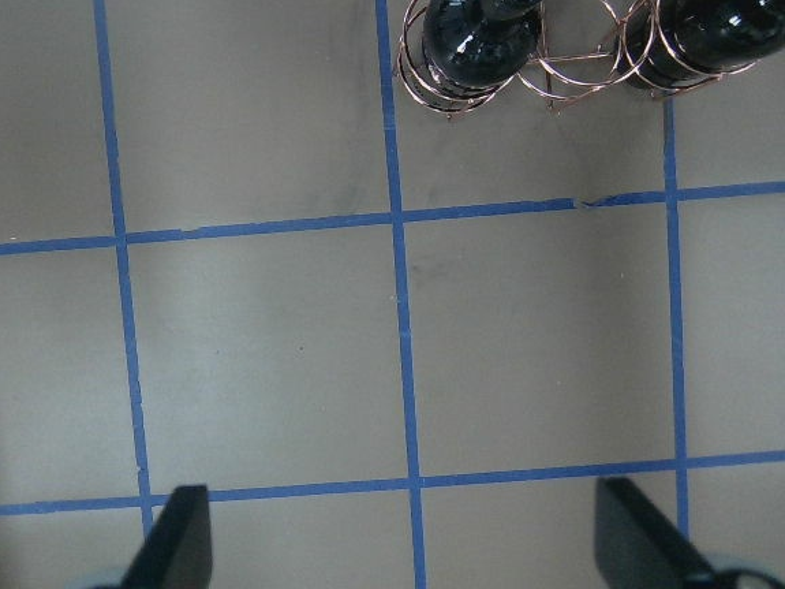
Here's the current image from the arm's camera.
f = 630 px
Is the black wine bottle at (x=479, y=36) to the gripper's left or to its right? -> right
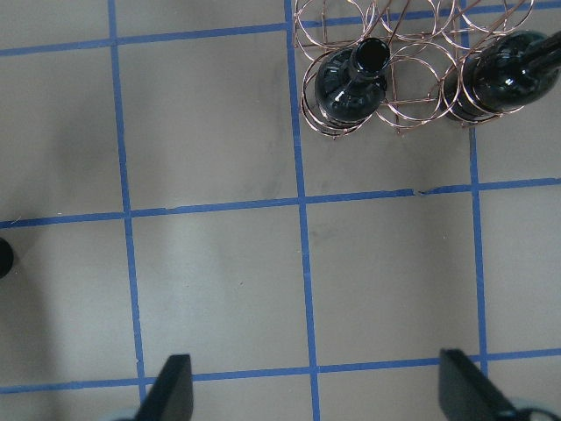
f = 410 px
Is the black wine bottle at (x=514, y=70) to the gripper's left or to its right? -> right
